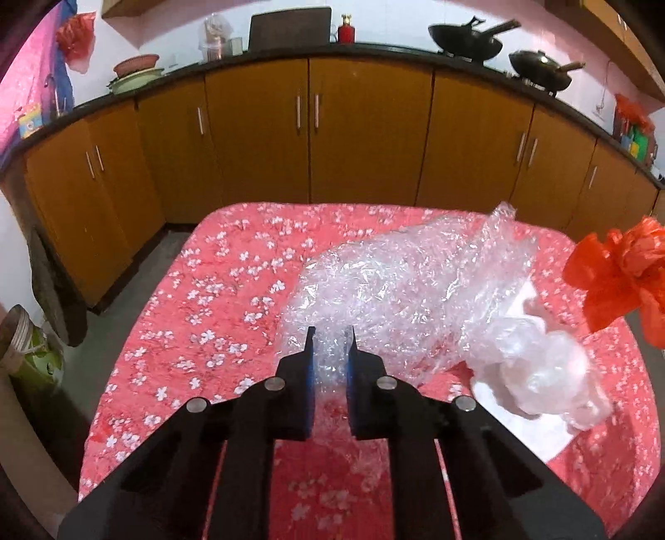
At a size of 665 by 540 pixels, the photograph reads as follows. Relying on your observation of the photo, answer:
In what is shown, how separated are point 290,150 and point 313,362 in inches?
32.86

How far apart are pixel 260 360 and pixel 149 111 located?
1.140 meters

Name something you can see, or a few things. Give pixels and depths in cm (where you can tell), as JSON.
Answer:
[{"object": "green container", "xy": [25, 353]}, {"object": "crumpled clear bubble wrap", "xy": [399, 287]}, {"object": "white sheet", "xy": [536, 432]}, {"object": "clear plastic bag", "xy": [545, 374]}, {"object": "red flowered table", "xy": [216, 316], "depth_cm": 17.8}]

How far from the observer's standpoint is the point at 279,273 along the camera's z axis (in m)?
0.212

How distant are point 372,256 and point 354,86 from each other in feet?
2.404

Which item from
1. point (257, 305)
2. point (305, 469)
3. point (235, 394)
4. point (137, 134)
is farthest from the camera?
point (137, 134)

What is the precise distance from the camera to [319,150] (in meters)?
0.785

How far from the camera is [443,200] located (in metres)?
0.838

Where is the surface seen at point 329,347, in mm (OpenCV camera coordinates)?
(-1, 35, 113)

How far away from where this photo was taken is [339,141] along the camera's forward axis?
0.756 metres

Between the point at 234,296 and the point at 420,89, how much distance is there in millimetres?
775

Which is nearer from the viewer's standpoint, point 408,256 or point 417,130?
point 408,256

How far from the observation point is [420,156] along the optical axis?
74.8 centimetres

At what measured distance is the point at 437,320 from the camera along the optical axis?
124 millimetres

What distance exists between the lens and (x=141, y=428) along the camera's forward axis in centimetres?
10.6

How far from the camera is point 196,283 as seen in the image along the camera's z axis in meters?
0.203

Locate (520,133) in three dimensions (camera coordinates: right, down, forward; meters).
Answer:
(0.640, -0.463, 0.603)

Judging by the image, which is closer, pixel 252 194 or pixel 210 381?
pixel 210 381
